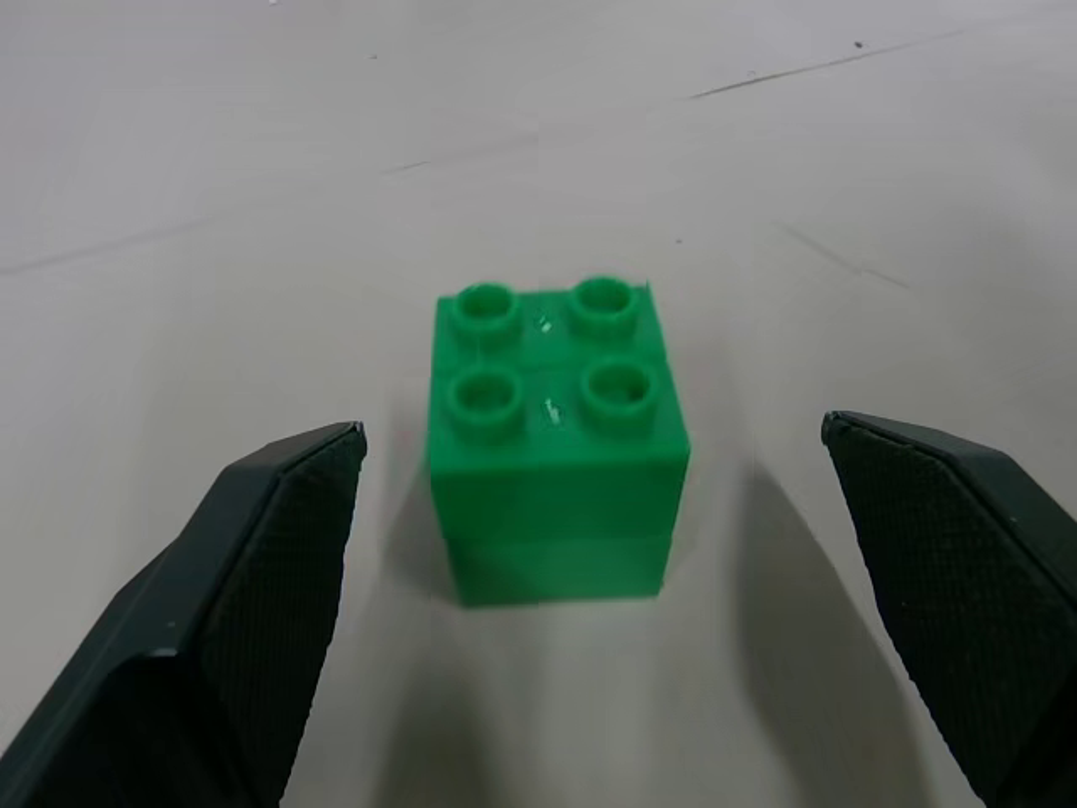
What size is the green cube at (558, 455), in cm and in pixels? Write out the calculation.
Real span ≈ 5.0 cm
Edges: (550, 292), (566, 598)
Span in the image = √((566 - 550)² + (598 - 292)²) = 306 px
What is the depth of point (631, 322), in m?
0.102
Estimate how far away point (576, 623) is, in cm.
11.4
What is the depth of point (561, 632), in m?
0.113
